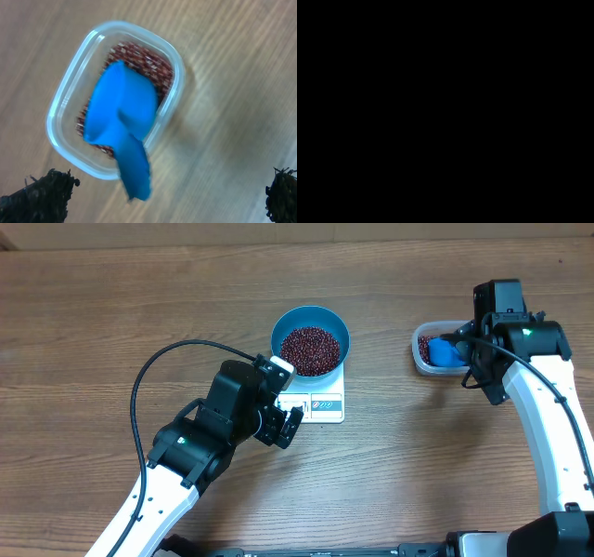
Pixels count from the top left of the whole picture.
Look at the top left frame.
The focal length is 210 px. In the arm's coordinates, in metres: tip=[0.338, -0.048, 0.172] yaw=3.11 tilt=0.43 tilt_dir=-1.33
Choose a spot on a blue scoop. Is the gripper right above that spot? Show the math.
Blue scoop: at (120, 109)
Going straight down, the gripper lands at: (190, 132)
Gap right in the picture: about -0.059 m
Gap up in the picture: about 0.032 m
Picture right, in the arm's axes = (cos(yaw), sin(yaw)) = (cos(3.11), sin(3.11)) = (-1.000, 0.032)
Picture up, in the arm's axes = (-sin(yaw), cos(yaw)) = (-0.032, -1.000)
Move = gap right * picture right + gap up * picture up = -0.059 * (-1.000, 0.032) + 0.032 * (-0.032, -1.000) = (0.058, -0.034) m
Target = tip + move = (0.338, -0.048) + (0.058, -0.034) = (0.396, -0.082) m
Length of the move = sqrt(0.058^2 + (-0.034)^2) = 0.067 m
Lined up (within 0.02 m)? 0.067 >= 0.02, so no
